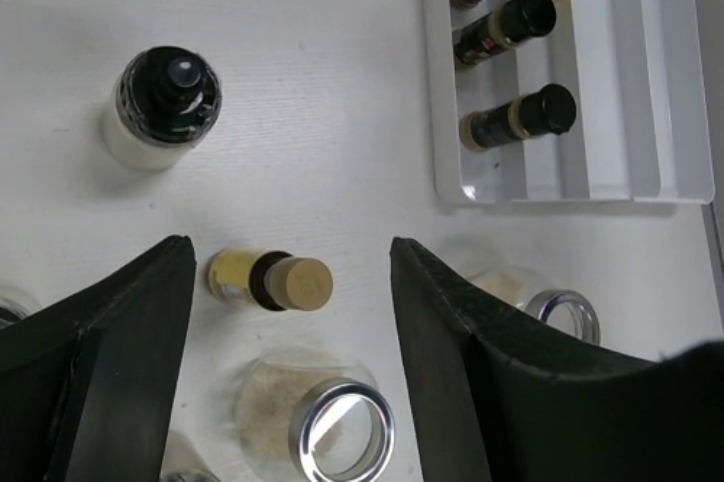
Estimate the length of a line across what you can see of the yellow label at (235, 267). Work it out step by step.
Physical span ≈ 3.7 cm
Opposite edges: (228, 302), (240, 248)
Apparent span = √((240 − 228)² + (302 − 248)²) = 55 px
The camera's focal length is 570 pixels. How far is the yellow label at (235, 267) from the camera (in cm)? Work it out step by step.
Distance = focal length × physical span / apparent span = 570 × 3.7 / 55 = 38.3 cm
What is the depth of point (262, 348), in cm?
44.0
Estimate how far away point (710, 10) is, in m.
0.714
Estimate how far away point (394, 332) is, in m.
0.489
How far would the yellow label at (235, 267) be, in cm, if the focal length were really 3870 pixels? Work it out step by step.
Distance = focal length × physical span / apparent span = 3870 × 3.7 / 55 = 260.3 cm
